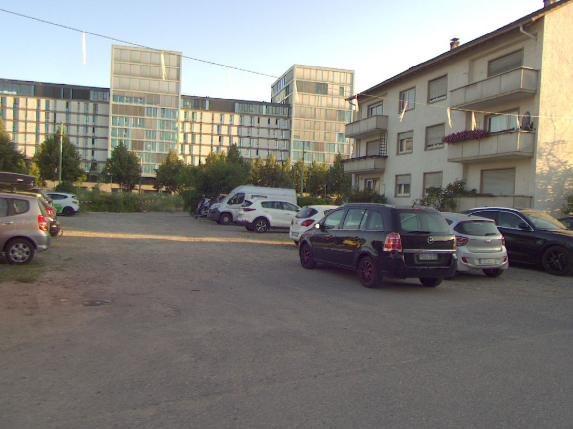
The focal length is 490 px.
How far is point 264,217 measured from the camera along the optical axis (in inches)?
924

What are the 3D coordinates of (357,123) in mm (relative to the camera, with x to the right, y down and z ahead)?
(5269, -6613, 37226)

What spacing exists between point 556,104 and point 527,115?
1208 mm

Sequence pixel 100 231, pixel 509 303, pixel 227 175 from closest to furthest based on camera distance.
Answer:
1. pixel 509 303
2. pixel 100 231
3. pixel 227 175

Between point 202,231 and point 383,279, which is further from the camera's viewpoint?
point 202,231

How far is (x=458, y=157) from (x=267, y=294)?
71.5 ft

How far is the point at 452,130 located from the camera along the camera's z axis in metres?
26.4

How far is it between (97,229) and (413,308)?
13.7 meters

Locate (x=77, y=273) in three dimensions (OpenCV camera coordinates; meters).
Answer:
(-4.08, 1.10, 9.18)

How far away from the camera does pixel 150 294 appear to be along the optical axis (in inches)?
303

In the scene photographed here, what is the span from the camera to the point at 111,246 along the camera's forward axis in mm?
13475

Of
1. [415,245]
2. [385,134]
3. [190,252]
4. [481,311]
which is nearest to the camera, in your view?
[481,311]

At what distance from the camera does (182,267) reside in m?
10.7

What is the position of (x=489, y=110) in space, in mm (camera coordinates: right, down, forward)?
(10504, -5197, 26150)

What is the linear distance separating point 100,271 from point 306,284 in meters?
4.09

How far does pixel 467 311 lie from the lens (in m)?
7.60

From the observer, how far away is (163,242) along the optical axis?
14.8m

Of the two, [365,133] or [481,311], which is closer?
[481,311]

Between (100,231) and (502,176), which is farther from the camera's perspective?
(502,176)

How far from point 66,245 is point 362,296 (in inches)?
349

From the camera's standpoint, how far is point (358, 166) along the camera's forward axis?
36.9 meters

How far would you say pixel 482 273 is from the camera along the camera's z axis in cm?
1212

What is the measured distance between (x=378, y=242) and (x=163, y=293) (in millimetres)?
4096
